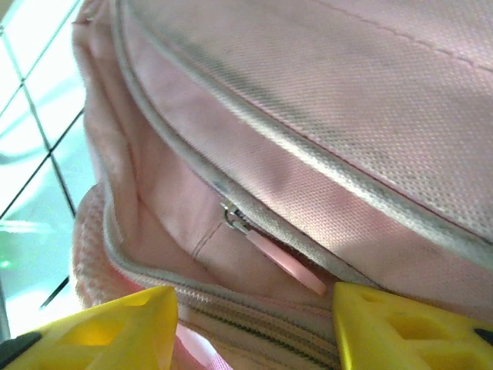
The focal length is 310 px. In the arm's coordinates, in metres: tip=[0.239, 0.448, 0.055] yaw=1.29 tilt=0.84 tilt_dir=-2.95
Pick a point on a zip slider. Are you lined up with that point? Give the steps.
Zip slider: pixel (233, 220)
Spot straight below the gripper: (253, 300)
Offset right in the picture ≈ -0.007 m
Offset up in the picture ≈ 0.026 m
Picture right, in the arm's axes = (cos(yaw), sin(yaw)) = (cos(1.29), sin(1.29)) = (0.277, 0.961)
Picture up, in the arm's axes = (-sin(yaw), cos(yaw)) = (-0.961, 0.277)
Move = offset right × picture right + offset up × picture up = -0.007 × (0.277, 0.961) + 0.026 × (-0.961, 0.277) = (-0.027, 0.000) m
Goal = tip + move = (0.239, 0.448) + (-0.027, 0.000) = (0.212, 0.448) m
Distance to move = √((-0.027)² + 0.000²) = 0.027 m
Lined up (within 0.02 m)? 0.027 ≥ 0.02, so no
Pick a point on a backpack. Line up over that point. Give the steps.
Backpack: pixel (362, 190)
Spot straight below the gripper: (253, 300)
Offset right in the picture ≈ 0.037 m
Offset up in the picture ≈ 0.026 m
Picture right, in the arm's axes = (cos(yaw), sin(yaw)) = (cos(1.29), sin(1.29)) = (0.277, 0.961)
Picture up, in the arm's axes = (-sin(yaw), cos(yaw)) = (-0.961, 0.277)
Move = offset right × picture right + offset up × picture up = 0.037 × (0.277, 0.961) + 0.026 × (-0.961, 0.277) = (-0.015, 0.043) m
Goal = tip + move = (0.239, 0.448) + (-0.015, 0.043) = (0.224, 0.491) m
Distance to move = √((-0.015)² + 0.043²) = 0.046 m
Lined up to begin with (within 0.02 m)? 0.046 ≥ 0.02, so no
